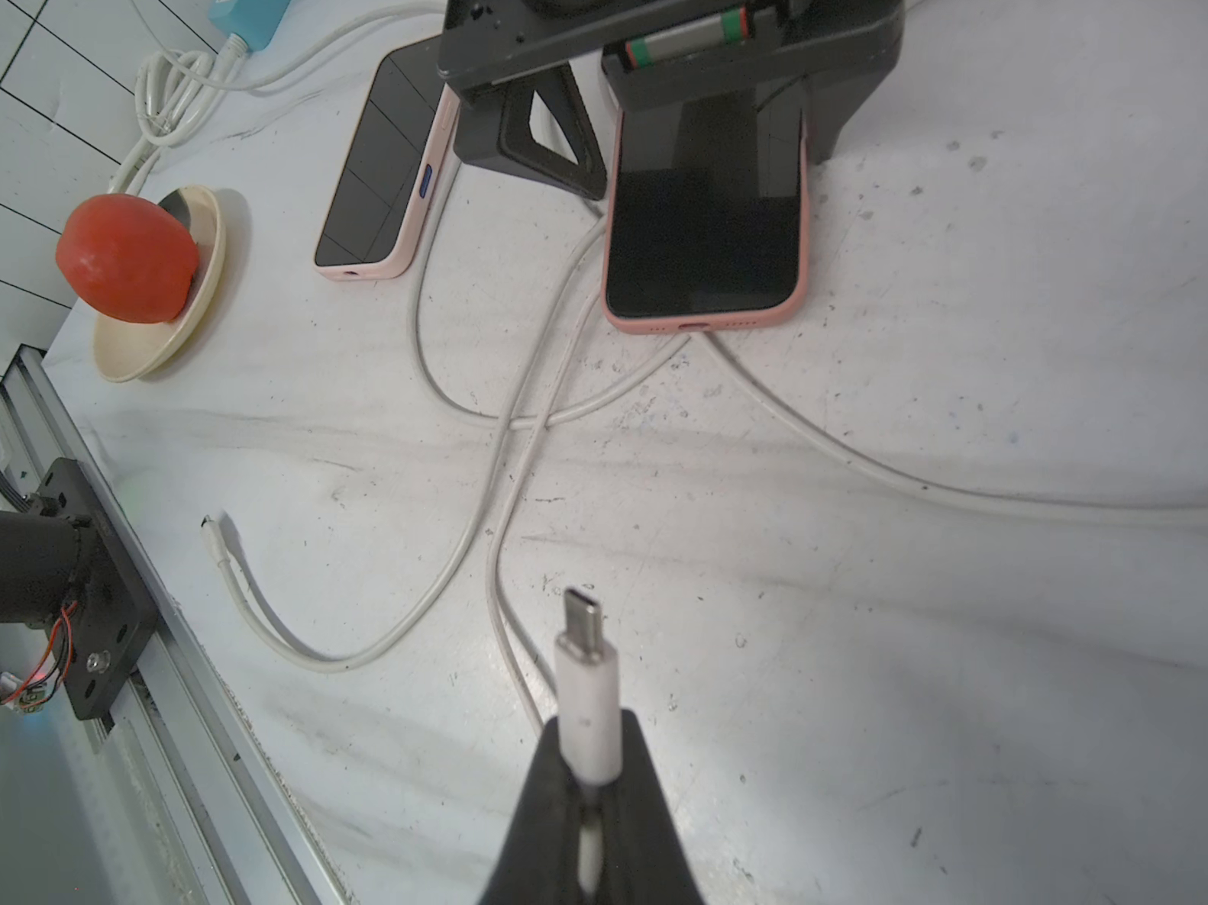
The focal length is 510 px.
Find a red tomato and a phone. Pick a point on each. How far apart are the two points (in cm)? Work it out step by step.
Red tomato: pixel (124, 251), depth ≈ 33.5 cm
Phone: pixel (408, 117), depth ≈ 30.6 cm
Difference across the image ≈ 20.7 cm
Depth difference = 33.5 − 30.6 = 2.9 cm
Straight-line distance = √(difference across the image² + depth difference²) = √(20.7² + 2.9²) = 20.9 cm
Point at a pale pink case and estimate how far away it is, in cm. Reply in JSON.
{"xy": [373, 270], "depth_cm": 28.6}
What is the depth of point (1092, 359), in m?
0.15
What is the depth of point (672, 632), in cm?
17.7
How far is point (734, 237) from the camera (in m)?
0.19
